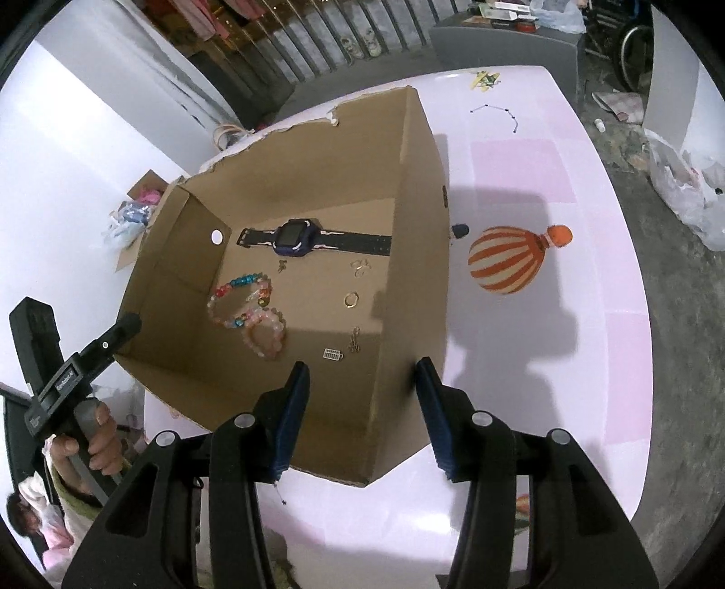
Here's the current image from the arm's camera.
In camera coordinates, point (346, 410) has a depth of 195mm.
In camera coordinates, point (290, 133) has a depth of 193mm.
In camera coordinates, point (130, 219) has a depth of 930mm.
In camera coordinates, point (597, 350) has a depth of 138mm.
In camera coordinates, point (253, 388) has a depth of 235mm.
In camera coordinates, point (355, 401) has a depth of 195mm.
